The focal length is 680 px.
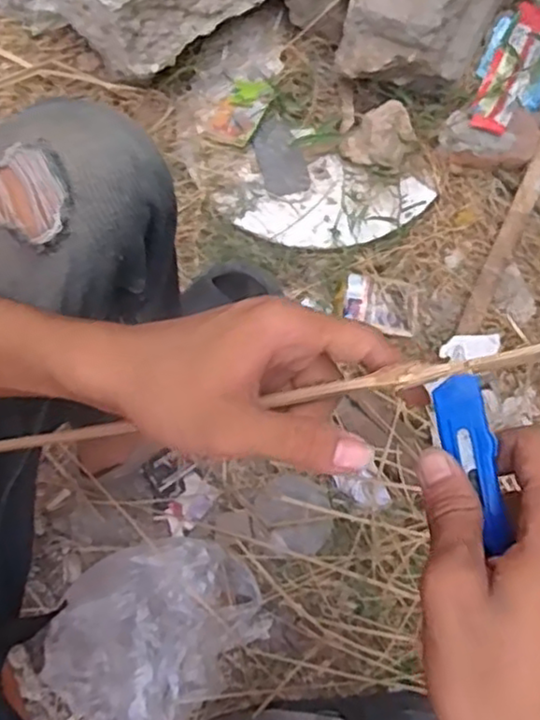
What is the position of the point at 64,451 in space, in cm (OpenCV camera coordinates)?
(-25.1, 11.1, 85.6)

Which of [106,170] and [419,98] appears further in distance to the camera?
[419,98]

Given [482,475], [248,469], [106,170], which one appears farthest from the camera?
[248,469]

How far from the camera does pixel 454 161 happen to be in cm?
86.3

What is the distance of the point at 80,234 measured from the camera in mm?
378

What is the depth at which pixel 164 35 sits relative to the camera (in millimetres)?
819

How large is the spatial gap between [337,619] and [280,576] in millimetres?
80

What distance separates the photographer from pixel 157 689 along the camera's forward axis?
2.350 feet

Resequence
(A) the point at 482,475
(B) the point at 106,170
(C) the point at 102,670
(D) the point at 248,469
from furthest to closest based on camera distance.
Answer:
1. (D) the point at 248,469
2. (C) the point at 102,670
3. (B) the point at 106,170
4. (A) the point at 482,475

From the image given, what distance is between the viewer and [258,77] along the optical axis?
0.93 metres

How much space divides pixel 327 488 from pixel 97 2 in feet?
2.03

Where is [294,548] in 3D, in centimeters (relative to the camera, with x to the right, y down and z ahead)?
(3.1, 22.2, 81.2)

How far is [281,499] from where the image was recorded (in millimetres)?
810

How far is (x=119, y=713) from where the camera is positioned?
28.78 inches

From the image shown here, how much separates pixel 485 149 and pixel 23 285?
65.6 centimetres

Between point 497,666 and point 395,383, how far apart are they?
0.12 meters

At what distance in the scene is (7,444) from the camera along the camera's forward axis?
15.28 inches

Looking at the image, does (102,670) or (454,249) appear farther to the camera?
(454,249)

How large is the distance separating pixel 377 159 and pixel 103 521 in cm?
57.1

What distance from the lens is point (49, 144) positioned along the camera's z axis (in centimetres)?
36.9

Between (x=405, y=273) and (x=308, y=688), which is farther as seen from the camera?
(x=405, y=273)

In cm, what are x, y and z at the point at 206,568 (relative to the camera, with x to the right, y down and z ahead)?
(-6.9, 22.8, 76.1)

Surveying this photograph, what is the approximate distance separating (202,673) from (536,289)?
606mm
